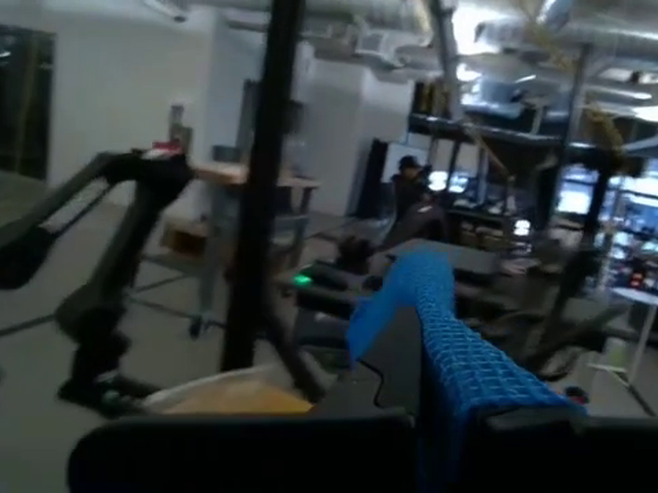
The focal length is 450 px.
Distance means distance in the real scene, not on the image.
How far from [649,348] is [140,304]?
169.56 inches

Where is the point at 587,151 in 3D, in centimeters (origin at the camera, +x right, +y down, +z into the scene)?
(67.1, -24.8, 108.7)

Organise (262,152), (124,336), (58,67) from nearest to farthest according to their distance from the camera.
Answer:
(262,152), (124,336), (58,67)

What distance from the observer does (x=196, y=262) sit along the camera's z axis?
2.873 meters

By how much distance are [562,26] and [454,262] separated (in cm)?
387.8

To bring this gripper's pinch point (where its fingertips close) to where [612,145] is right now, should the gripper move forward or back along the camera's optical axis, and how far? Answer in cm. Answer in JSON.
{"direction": "forward", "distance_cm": 96.5}

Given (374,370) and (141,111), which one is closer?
(374,370)

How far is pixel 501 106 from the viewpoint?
4.673 meters

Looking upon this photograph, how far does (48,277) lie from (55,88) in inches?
109.87

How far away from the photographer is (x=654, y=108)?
14.043 ft

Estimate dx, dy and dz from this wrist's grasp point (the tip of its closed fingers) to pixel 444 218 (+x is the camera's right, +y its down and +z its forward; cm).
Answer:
(42.3, -12.7, 155.8)

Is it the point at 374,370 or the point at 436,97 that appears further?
the point at 436,97

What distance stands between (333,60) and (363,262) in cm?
437.4

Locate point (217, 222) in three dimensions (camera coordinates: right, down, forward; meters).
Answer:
(-0.740, -0.161, 3.081)

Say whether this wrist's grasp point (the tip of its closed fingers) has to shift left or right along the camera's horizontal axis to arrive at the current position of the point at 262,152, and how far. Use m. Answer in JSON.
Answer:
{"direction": "left", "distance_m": 0.101}

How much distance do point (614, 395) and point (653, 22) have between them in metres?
3.089

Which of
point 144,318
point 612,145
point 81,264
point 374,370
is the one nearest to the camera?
point 374,370

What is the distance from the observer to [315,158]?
5289 millimetres

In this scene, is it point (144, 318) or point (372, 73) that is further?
point (372, 73)

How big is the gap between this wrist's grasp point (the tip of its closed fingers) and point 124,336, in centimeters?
70.8

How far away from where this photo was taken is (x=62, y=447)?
1.688 metres

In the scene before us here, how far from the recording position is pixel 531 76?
14.994ft

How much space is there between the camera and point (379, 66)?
5.049 meters

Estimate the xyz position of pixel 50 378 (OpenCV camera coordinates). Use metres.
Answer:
(-1.235, 0.590, 2.102)

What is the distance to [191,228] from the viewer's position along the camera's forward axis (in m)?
2.964

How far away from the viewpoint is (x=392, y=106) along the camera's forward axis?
5125 mm

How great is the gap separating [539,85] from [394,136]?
167.7cm
